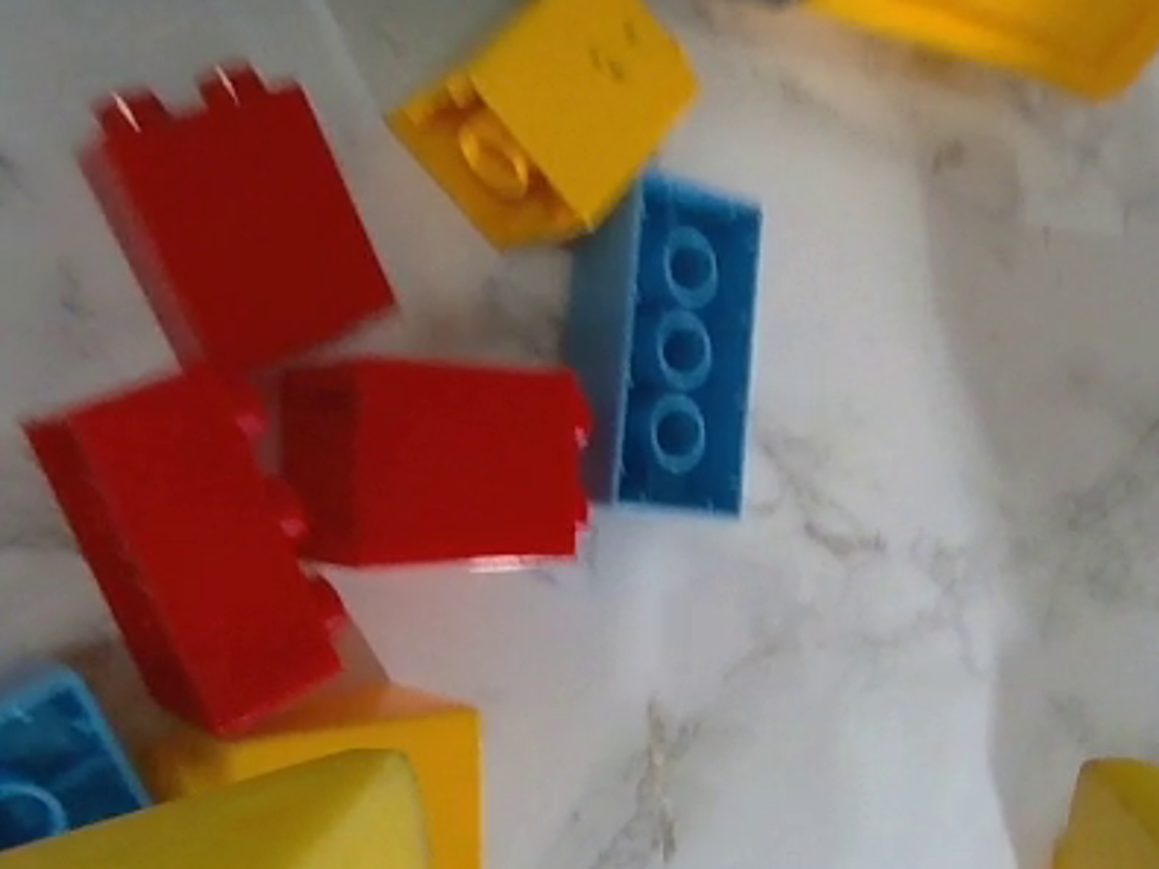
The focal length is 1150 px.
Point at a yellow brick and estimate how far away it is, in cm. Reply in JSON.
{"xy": [541, 130], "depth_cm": 18.9}
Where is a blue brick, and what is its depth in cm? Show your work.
Location: (664, 286)
Edges: (646, 504), (671, 179)
Span in the image = sqrt((671 - 646)^2 + (504 - 179)^2) = 326 px
True span: about 6.2 cm
Distance = focal length * true span / span in the image = 1150 * 6.2 / 326 = 21.9 cm
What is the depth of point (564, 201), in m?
0.194
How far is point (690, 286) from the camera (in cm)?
22.6
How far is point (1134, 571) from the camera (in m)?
0.371
